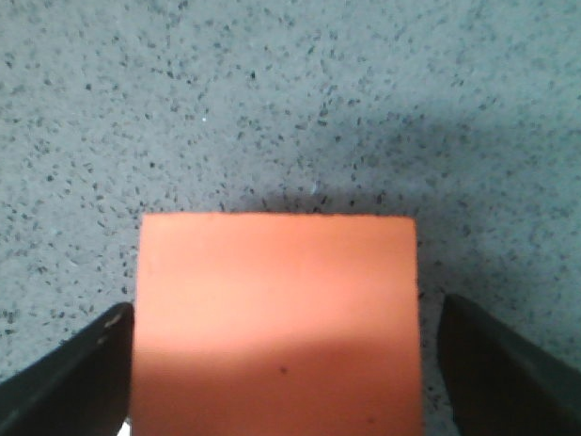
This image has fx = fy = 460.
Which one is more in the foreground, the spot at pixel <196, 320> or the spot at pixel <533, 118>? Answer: the spot at pixel <196, 320>
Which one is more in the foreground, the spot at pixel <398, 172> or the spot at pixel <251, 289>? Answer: the spot at pixel <251, 289>
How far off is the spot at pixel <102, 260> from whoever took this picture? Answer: 15.8 cm
